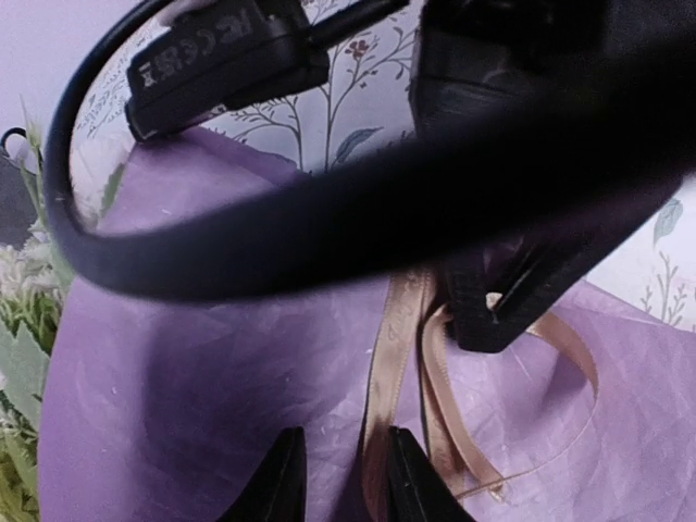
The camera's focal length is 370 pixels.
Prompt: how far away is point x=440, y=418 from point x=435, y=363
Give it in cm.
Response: 1.8 cm

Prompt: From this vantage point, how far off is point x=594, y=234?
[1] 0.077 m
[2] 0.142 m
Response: [1]

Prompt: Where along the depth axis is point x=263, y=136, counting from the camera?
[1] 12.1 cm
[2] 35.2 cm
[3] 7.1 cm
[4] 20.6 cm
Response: [4]

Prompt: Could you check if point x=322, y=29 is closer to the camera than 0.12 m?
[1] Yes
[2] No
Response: [1]

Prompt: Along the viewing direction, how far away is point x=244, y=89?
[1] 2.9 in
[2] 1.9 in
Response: [1]

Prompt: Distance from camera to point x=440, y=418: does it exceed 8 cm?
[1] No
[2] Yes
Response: [2]

